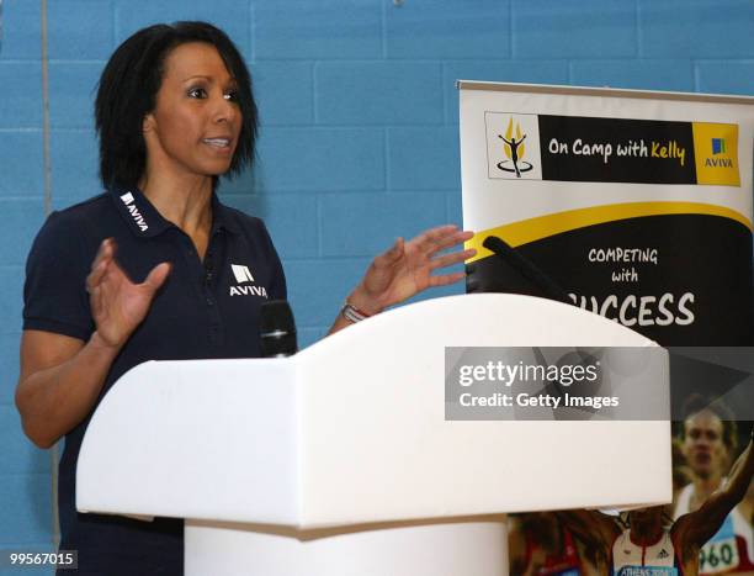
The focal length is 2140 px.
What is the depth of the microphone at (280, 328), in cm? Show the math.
Edge pixels: (276, 300), (279, 357)
True size parallel to the image plane ≈ 5.8 cm
Apparent size = √((279 - 276)² + (357 - 300)²) = 57 px
Depth = focal length × true size / apparent size = 2140 × 5.8 / 57 = 217.8 cm
